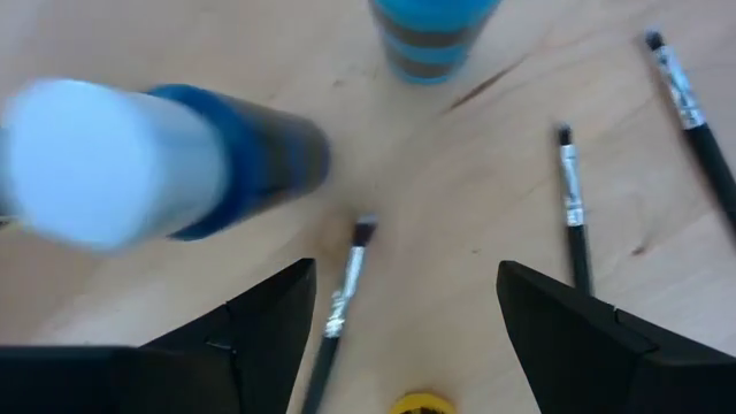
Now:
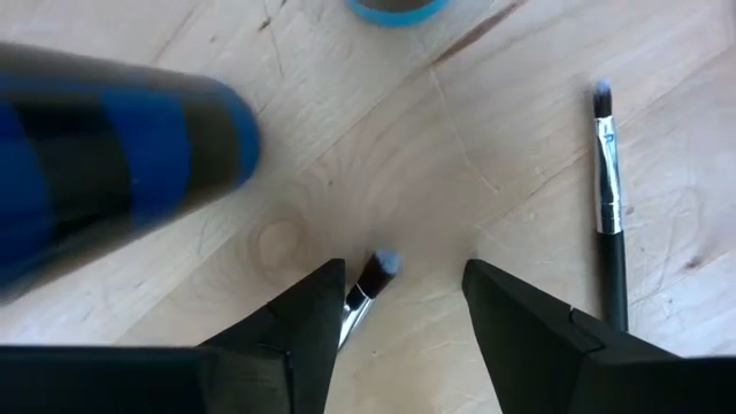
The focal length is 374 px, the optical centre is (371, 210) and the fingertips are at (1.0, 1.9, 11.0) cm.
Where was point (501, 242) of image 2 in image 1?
[498, 230]
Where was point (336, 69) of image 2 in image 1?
[384, 111]
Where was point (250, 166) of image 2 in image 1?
[322, 175]
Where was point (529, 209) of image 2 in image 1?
[517, 208]
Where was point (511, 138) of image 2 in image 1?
[504, 158]
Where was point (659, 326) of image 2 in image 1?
[619, 297]
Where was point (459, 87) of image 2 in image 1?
[468, 124]
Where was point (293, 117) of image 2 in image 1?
[353, 141]
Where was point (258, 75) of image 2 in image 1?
[332, 114]
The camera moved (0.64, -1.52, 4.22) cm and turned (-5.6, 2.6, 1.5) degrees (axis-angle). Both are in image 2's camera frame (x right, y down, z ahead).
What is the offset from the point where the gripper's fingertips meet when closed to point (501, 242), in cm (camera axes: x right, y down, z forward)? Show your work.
In image 1: (498, 230)
Lens distortion: small
With the camera's turn undone = (498, 230) rotated by (5.6, -2.6, -1.5) degrees = (479, 190)
Disparity in y = 190 - 242 = -52 px
Pixels from centre = 190 - 210 = -20 px
Depth = (focal length * move down - pixels from centre * move ahead) / disparity = (374 * (-1.52) - (-20) * 4.22) / (-52) = (-568.48 - (-84.4)) / (-52) = -484.08 / (-52) = 9.3 cm
Right of the camera = (x - centre x) * depth / focal length = (501 - 371) * 9.3 / 374 = 3.2 cm
Down from the camera = (y - centre y) * depth / focal length = (242 - 210) * 9.3 / 374 = 0.8 cm
Offset = (right, down, depth) - fingertips = (3.2, 0.8, 9.3) - (1.0, 1.9, 11.0) = (2.2, -1.1, -1.7) cm
Between the fingers? maybe
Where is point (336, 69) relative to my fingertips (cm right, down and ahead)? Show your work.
In image 1: (384, 111)
Lens distortion: small
With the camera's turn undone = (384, 111) rotated by (5.6, -2.6, -1.5) degrees = (364, 71)
Disparity in x = 364 - 336 = 28 px
Pixels from centre = 364 - 371 = -7 px
Depth = (focal length * move right - pixels from centre * move ahead) / disparity = (374 * 0.64 - (-7) * 4.22) / 28 = (239.36 - (-29.54)) / 28 = 268.9 / 28 = 9.6 cm
Right of the camera = (x - centre x) * depth / focal length = (336 - 371) * 9.6 / 374 = -0.9 cm
Down from the camera = (y - centre y) * depth / focal length = (69 - 210) * 9.6 / 374 = -3.6 cm
Offset = (right, down, depth) - fingertips = (-0.9, -3.6, 9.6) - (1.0, 1.9, 11.0) = (-1.9, -5.5, -1.4) cm
Between the fingers? no
